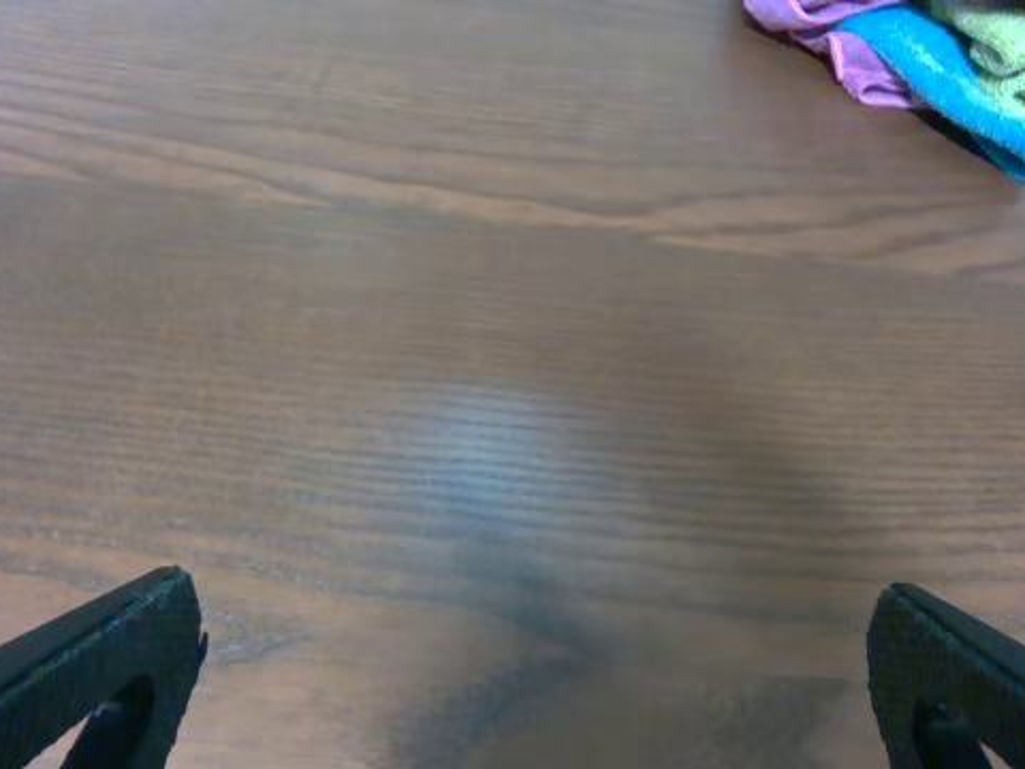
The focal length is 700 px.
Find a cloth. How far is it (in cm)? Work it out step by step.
Location: (908, 39)
Opposite edges: (933, 108), (971, 62)
Size in pixels = √((971 - 933)² + (108 - 62)²) = 60 px
True size ≈ 3.0 cm
Distance from the camera = focal length · true size / size in pixels = 700 · 3.0 / 60 = 35.0 cm
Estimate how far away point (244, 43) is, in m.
0.370
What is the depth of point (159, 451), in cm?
22.6
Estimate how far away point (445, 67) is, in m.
0.373
